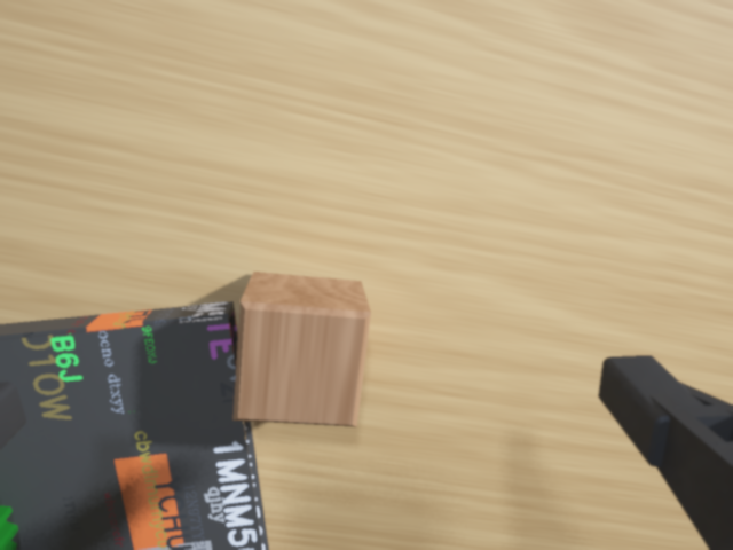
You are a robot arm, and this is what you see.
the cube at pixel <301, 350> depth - 13.0 centimeters
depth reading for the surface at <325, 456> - 17.4 centimeters
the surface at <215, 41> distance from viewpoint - 14.0 centimeters
